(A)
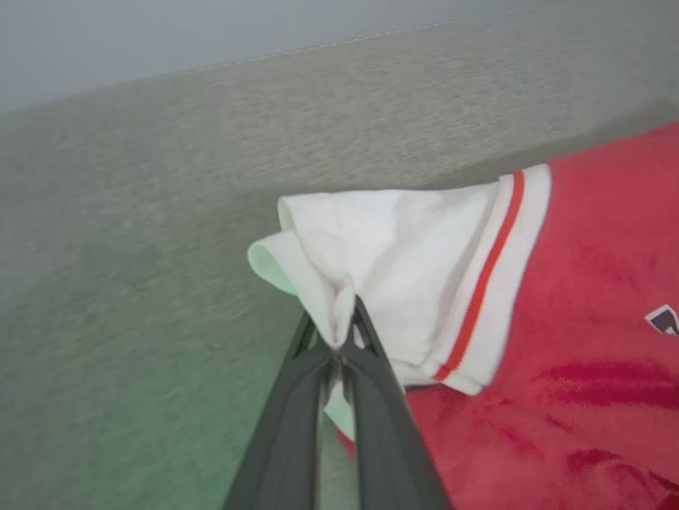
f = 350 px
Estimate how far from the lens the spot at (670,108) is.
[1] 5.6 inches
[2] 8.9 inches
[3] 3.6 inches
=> 2
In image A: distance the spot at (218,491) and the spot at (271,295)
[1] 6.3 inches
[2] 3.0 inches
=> 2
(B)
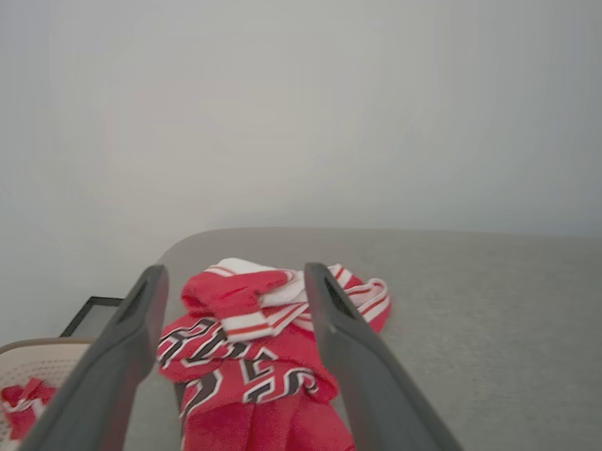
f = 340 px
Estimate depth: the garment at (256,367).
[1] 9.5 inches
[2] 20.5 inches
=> 1
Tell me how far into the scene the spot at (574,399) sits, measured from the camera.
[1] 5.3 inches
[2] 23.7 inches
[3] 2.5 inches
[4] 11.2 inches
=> 4
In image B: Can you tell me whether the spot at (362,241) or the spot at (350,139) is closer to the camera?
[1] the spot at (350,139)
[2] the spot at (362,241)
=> 2
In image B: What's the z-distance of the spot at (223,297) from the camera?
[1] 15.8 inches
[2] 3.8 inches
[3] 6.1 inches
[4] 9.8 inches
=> 4
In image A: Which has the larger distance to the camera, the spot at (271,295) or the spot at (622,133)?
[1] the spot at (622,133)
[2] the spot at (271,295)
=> 1
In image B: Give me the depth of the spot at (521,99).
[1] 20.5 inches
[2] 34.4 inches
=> 1
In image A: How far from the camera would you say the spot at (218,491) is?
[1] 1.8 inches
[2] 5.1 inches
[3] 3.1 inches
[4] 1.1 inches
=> 2
